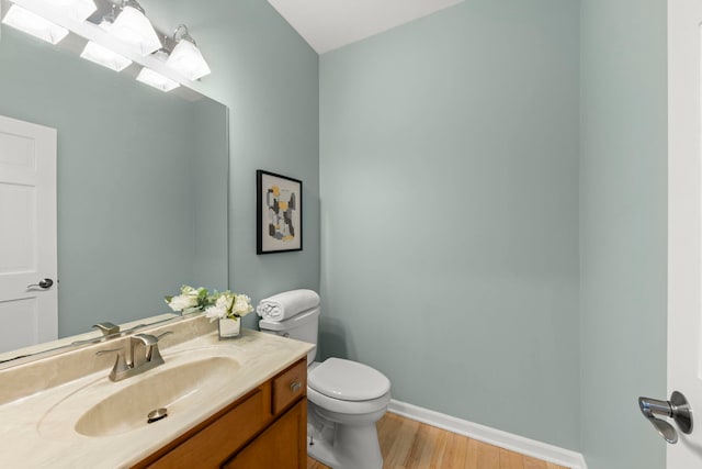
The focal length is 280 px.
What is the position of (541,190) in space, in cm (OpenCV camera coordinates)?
(104, -24, 153)

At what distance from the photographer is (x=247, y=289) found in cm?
157

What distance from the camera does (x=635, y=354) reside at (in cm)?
87

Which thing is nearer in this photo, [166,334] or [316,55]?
[166,334]

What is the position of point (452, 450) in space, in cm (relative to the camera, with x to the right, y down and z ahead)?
(58, 124, 161)

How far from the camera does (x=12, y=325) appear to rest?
80 cm

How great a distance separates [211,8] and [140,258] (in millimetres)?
1245

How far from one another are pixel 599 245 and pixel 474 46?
1315 millimetres

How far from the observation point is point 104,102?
988mm

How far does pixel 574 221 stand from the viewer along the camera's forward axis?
1.47 m

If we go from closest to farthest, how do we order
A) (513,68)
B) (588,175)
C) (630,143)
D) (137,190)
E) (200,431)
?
(200,431), (630,143), (137,190), (588,175), (513,68)

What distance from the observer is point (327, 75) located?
217 centimetres

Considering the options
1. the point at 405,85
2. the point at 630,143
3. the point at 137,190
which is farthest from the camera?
the point at 405,85

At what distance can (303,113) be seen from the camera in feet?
6.66

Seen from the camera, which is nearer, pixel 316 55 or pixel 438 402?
pixel 438 402

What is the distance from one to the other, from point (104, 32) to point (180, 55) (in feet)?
0.82

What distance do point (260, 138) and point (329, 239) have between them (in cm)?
87

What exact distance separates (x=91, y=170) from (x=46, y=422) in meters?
0.73

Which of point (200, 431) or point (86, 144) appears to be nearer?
point (200, 431)

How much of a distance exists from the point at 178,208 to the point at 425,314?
152 centimetres

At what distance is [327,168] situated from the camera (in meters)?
2.17

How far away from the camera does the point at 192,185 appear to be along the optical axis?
1.27 m

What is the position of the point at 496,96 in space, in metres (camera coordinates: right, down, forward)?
(0.85, -0.80, 1.63)
